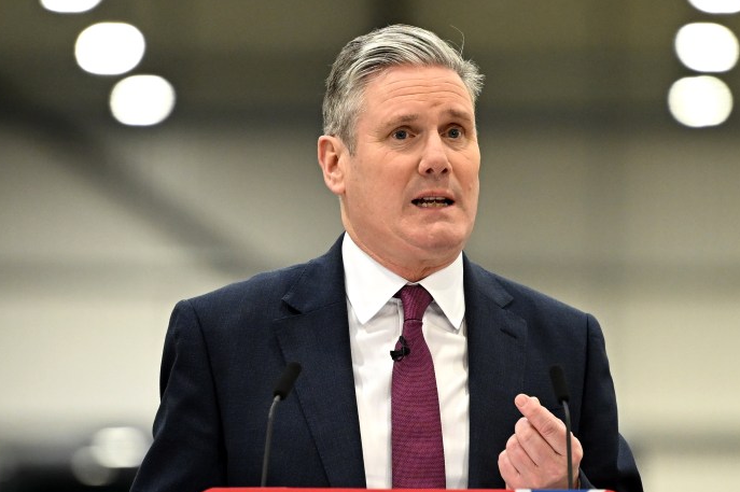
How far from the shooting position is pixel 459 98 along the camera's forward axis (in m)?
5.29

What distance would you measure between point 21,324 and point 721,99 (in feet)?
14.3

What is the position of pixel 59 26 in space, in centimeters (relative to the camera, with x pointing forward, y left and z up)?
(1790, 183, 130)

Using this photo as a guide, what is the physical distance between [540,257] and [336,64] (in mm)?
12346

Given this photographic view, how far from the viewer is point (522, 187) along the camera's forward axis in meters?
18.0

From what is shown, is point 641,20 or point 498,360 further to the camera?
point 641,20

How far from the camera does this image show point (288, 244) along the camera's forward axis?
58.3ft

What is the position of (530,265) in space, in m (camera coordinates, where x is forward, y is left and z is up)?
(17.94, -0.95, -0.11)

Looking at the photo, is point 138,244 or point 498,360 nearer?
point 498,360

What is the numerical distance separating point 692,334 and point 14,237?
4.03m

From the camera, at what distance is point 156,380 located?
17252 millimetres

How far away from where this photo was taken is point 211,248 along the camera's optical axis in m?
17.8

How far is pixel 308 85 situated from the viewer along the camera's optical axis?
59.1 ft

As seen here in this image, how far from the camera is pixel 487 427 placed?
200 inches

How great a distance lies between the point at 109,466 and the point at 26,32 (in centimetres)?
267

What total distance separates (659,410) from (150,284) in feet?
10.1

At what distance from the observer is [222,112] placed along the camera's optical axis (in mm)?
18054

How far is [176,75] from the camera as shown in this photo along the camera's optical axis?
18.0 metres

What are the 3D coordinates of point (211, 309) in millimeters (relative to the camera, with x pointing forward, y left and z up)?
(5391, 281, -113)

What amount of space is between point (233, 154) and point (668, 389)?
9.61ft

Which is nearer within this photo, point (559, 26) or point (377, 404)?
point (377, 404)
